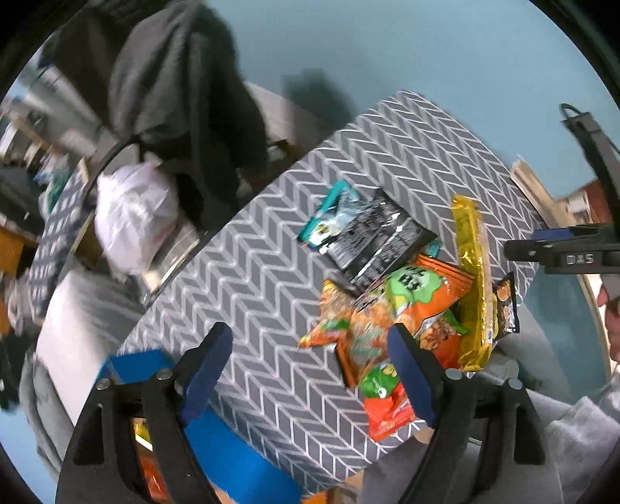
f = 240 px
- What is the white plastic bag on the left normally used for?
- It is normally used for carrying or holding things, such as shopping or rubbish.
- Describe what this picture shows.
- A wide-angle view looks down past dark gripper fingers at a pile of colourful, shiny packets on a patterned surface, with a blue box in the lower left, a pale blue wall behind and clutter off to the left.
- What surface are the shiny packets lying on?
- They are lying on a flat surface with a grey and white chevron pattern.
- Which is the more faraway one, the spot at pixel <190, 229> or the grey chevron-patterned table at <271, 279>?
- the spot at pixel <190, 229>
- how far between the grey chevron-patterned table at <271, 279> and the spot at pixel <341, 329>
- 13.0 centimetres
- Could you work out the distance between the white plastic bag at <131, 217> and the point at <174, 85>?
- 33.1 centimetres
